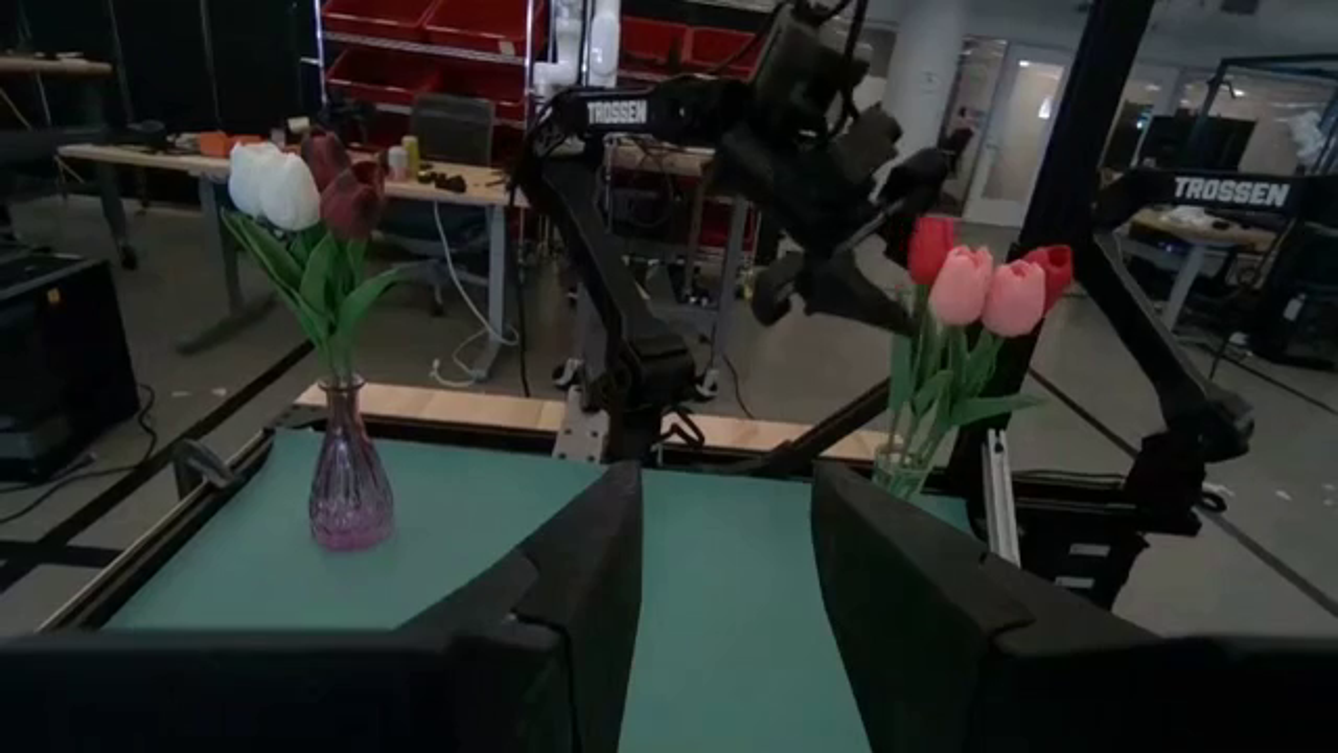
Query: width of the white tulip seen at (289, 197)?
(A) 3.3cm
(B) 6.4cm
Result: (A)
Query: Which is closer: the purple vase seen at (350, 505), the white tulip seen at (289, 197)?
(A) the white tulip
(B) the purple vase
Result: (A)
